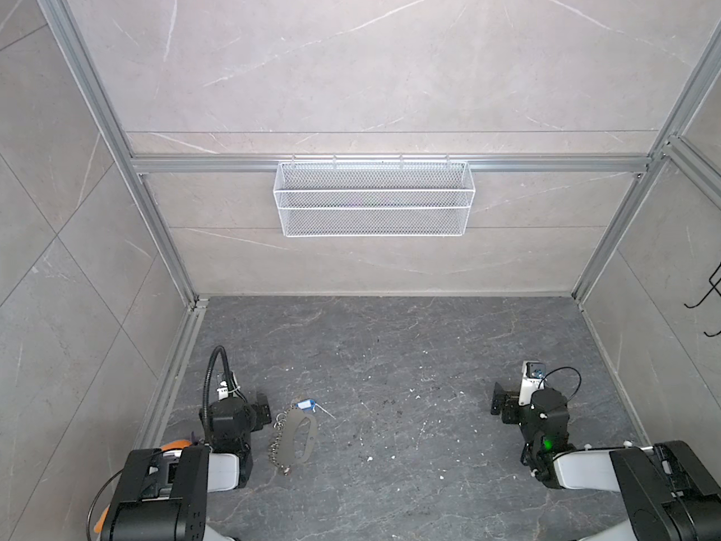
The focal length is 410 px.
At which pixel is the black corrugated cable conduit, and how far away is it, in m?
(233, 389), 0.814 m
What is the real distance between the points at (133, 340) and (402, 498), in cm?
72.1
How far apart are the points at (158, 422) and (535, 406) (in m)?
0.850
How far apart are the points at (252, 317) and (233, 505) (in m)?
0.522
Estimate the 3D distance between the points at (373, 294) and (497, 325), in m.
0.372
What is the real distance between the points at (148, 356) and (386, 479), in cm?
66.4
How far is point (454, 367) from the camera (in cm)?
107.0
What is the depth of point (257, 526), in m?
0.823
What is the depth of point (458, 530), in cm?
81.7
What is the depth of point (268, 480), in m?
0.885
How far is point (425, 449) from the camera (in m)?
0.928
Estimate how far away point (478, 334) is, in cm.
113.6
